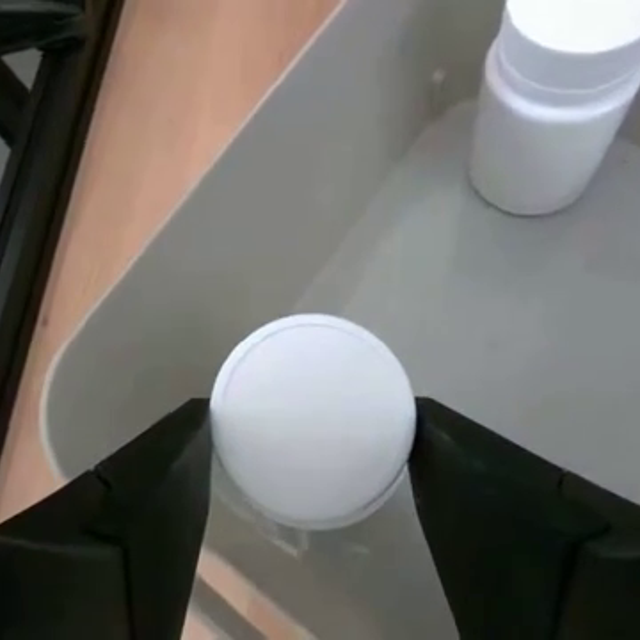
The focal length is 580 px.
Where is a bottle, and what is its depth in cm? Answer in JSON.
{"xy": [566, 61], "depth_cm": 13.1}
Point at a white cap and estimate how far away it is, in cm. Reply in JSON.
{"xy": [313, 397], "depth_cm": 9.2}
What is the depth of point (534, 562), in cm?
6.2
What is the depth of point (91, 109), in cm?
25.8
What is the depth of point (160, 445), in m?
0.080
